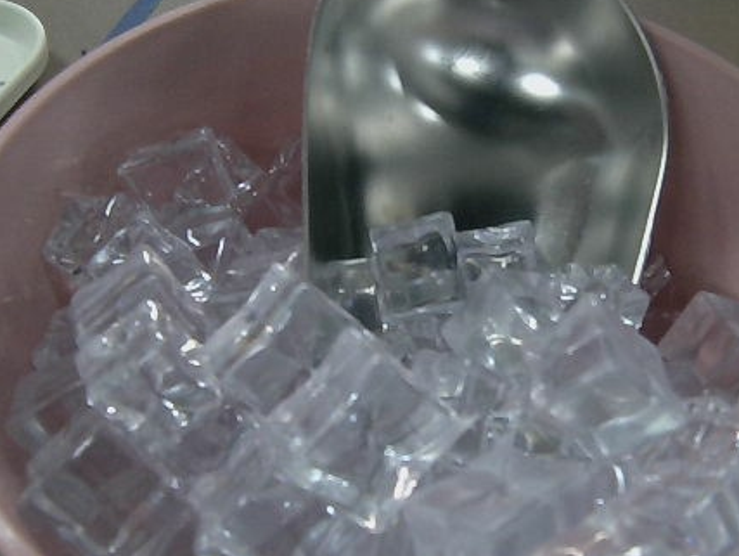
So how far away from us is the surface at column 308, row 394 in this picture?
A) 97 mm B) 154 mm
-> B
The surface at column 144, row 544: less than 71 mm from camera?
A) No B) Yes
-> A
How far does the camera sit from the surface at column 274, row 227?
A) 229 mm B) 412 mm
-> A
